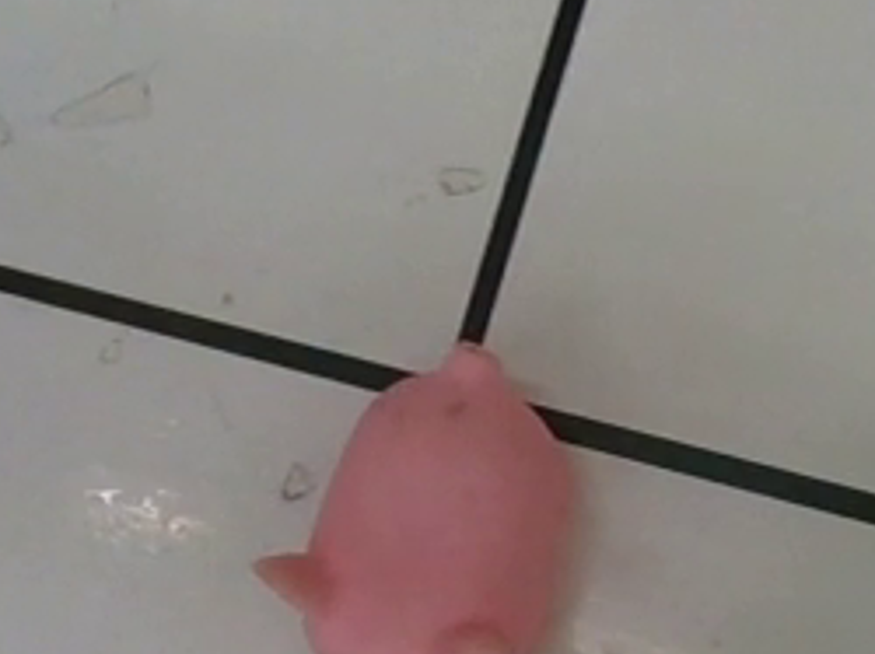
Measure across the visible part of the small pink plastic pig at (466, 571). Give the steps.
True size ≈ 3.2 cm
Opposite edges: (332, 476), (544, 626)
Apparent size = sqrt((544 - 332)^2 + (626 - 476)^2) = 260 px
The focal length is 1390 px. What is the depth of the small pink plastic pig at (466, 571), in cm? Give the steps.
Distance from the camera = focal length * true size / apparent size = 1390 * 3.2 / 260 = 17.1 cm
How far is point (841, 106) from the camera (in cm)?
18.7
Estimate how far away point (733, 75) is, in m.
0.19
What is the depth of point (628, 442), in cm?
18.7
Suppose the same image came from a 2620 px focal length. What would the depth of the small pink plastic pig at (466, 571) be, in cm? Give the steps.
Distance from the camera = focal length * true size / apparent size = 2620 * 3.2 / 260 = 32.2 cm
